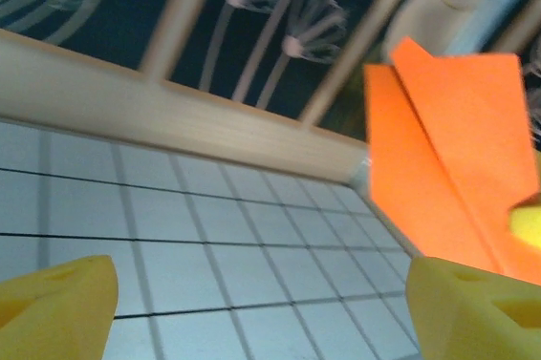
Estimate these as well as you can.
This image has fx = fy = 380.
The bright orange paper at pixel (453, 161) is at a depth of 23 cm.
In the left-right direction, the bright orange paper is displaced from the claw by 12 cm right.
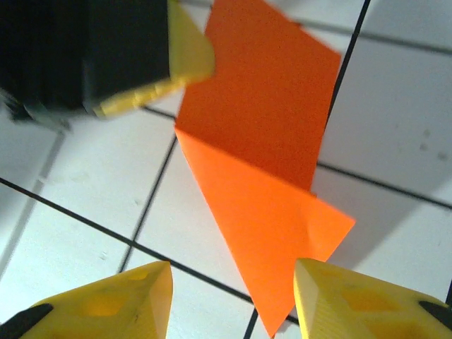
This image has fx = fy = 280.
The bright orange paper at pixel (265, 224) is at a depth of 16 cm.
In the left-right direction, the bright orange paper is displaced from the claw by 2 cm right.
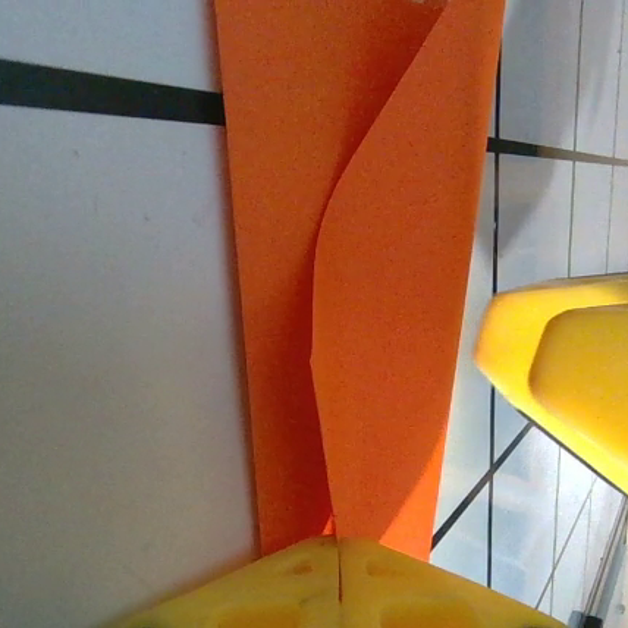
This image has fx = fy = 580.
The bright orange paper at pixel (335, 81) is at a depth of 9 cm.
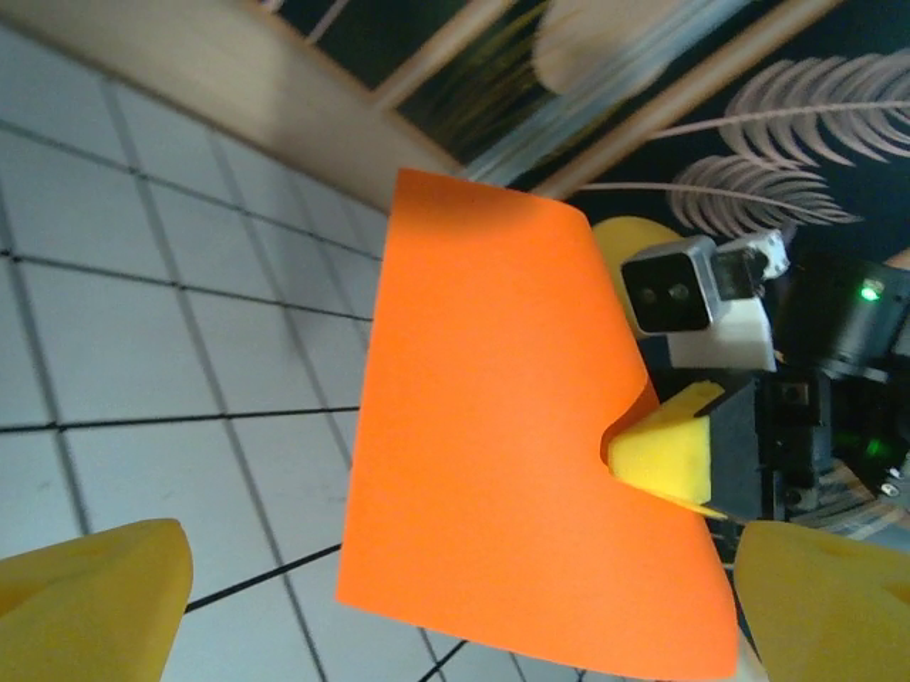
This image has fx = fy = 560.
The orange sheet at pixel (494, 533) is at a depth of 23 cm.
